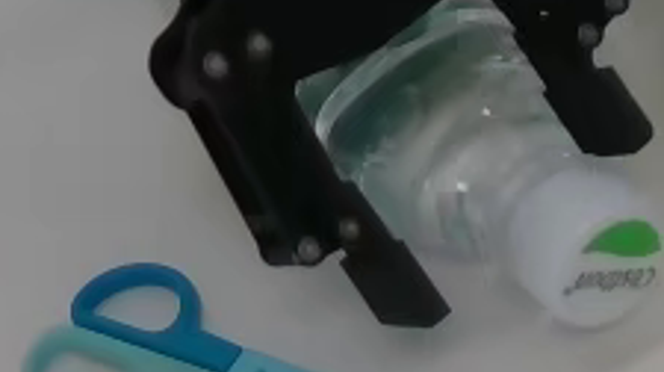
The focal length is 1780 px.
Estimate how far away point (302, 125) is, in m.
0.36
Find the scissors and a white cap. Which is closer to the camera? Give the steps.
Scissors: at (190, 370), depth ~ 43.1 cm
White cap: at (582, 237), depth ~ 37.8 cm
Comparison: 37.8 < 43.1
Answer: white cap
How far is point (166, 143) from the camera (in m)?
0.51
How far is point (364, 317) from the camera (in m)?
0.43
